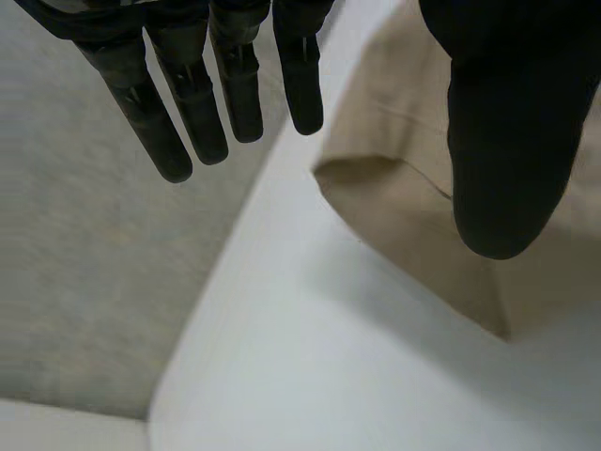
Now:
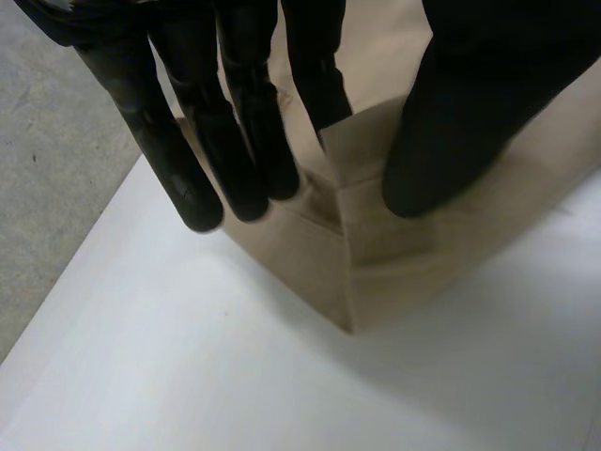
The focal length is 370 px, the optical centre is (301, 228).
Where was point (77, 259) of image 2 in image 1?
[221, 266]
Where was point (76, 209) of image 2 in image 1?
[216, 223]
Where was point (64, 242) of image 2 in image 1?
[209, 252]
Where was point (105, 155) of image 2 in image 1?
[234, 175]
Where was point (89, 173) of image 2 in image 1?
[223, 192]
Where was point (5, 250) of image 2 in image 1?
[169, 262]
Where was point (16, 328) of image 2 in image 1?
[181, 324]
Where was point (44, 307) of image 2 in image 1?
[201, 307]
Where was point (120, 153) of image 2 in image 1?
[245, 171]
